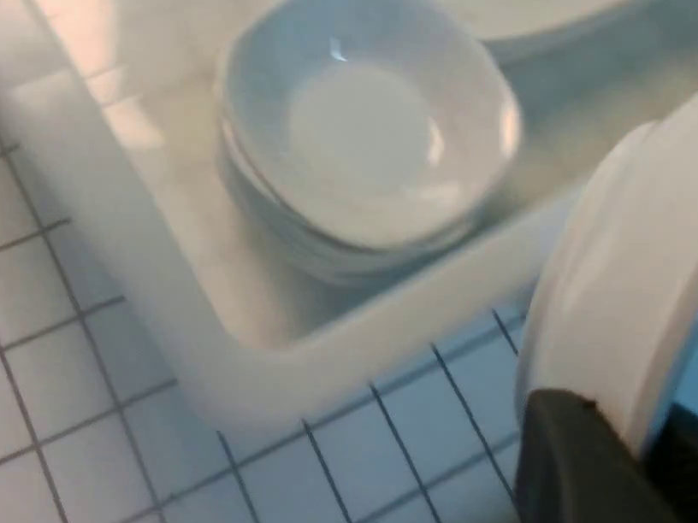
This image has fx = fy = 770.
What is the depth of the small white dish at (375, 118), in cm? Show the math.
Physical size ≈ 13.7 cm
Edges: (269, 12), (472, 215)
Size in the image = √((472 - 269)² + (215 - 12)²) = 287 px
Distance from the camera = focal length × physical size / size in the image = 770 × 13.7 / 287 = 36.8 cm
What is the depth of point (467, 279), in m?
0.270
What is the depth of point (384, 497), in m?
0.375
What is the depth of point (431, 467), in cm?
38.3
